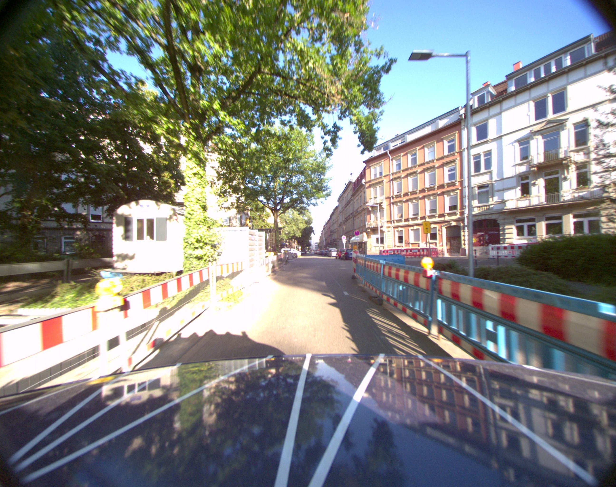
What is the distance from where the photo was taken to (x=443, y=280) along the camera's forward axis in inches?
320

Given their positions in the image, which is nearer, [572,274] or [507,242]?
[572,274]

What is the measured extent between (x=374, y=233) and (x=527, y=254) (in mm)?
24656

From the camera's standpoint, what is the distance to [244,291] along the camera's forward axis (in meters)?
7.58

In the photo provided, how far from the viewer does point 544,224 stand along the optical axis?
19.0m

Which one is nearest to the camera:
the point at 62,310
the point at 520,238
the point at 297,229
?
the point at 62,310

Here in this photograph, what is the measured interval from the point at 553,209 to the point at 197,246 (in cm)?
2701

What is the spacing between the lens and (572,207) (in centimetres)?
1752

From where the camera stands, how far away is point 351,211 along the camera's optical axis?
47645mm

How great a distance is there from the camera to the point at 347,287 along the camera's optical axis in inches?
331

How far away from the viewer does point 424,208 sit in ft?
89.5

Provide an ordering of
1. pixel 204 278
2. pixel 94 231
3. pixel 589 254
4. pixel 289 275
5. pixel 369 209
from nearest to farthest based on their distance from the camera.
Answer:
pixel 204 278 < pixel 589 254 < pixel 289 275 < pixel 94 231 < pixel 369 209

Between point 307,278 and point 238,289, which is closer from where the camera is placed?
point 238,289

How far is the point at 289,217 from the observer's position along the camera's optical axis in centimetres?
5909

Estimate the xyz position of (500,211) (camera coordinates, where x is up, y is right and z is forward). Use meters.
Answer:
(3.40, 18.68, 21.16)

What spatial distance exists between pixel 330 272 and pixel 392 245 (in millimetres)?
20676

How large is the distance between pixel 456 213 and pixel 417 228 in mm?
4723

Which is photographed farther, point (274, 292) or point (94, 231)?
point (94, 231)

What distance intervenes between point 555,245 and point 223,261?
12.4 meters

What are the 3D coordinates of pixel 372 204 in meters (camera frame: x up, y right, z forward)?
(6.26, 9.50, 32.78)

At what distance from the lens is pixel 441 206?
2556 centimetres

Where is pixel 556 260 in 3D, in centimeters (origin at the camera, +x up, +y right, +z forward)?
(-52, 872, 762)

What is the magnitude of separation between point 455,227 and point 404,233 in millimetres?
6033
